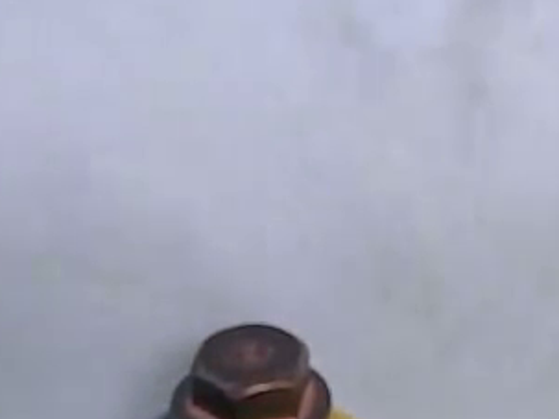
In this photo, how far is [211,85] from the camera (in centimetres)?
12.5

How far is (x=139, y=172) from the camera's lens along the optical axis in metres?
0.129

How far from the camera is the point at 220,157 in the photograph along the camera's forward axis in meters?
0.128

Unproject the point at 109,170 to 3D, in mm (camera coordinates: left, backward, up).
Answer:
(26, -129, 6)

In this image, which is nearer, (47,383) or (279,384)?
(279,384)

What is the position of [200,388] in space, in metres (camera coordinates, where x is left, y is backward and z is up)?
(0.011, -0.111, -0.024)

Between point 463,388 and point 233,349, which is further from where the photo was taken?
point 463,388

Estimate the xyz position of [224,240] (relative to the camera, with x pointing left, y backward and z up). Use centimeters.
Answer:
(0.9, -13.2, -0.5)

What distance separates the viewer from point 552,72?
124mm

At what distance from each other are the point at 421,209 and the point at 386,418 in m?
0.038

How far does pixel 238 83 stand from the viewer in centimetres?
12.5

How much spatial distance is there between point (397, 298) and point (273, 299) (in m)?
0.020

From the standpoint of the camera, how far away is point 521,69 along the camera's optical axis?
0.124 metres

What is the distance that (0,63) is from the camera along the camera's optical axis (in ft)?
0.412

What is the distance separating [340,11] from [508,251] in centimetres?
4.6

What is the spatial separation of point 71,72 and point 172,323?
42mm

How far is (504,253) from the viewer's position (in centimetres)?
13.2

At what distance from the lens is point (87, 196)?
13.1 cm

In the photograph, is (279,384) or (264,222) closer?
(279,384)

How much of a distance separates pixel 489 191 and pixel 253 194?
0.037 metres

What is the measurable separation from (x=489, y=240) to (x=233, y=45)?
50mm
